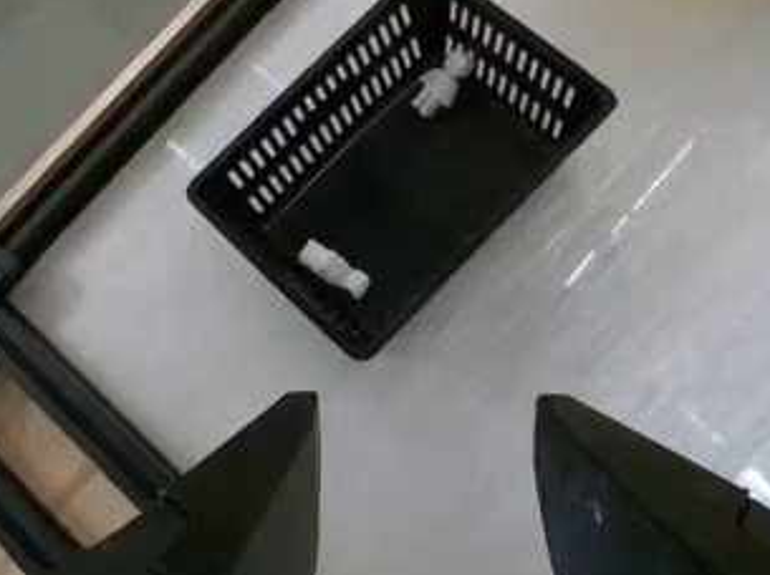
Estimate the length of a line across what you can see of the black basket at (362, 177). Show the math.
Actual size ≈ 11.0 cm
Opposite edges: (316, 66), (488, 233)
Apparent size = √((488 - 316)² + (233 - 66)²) = 240 px
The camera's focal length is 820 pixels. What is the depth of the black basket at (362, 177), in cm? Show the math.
Distance from the camera = focal length · actual size / apparent size = 820 · 11.0 / 240 = 37.6 cm
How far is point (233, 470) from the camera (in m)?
0.081
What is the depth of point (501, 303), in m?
0.379
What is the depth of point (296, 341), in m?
0.390
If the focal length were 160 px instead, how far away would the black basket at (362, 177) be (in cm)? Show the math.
Distance from the camera = focal length · actual size / apparent size = 160 · 11.0 / 240 = 7.3 cm
